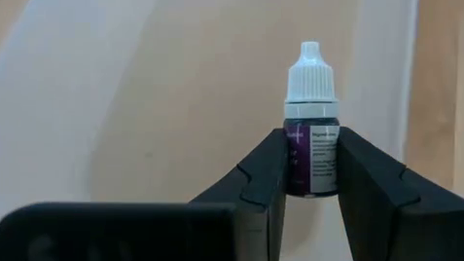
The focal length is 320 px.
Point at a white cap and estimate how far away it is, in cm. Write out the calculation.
Location: (310, 96)
Endpoints: (288, 80), (333, 80)
Apparent span = 333 - 288 = 45 px
True span ≈ 1.5 cm
Depth = focal length * true span / apparent span = 320 * 1.5 / 45 = 10.7 cm
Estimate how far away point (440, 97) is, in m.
0.179
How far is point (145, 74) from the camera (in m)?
0.168
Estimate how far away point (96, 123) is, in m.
0.157
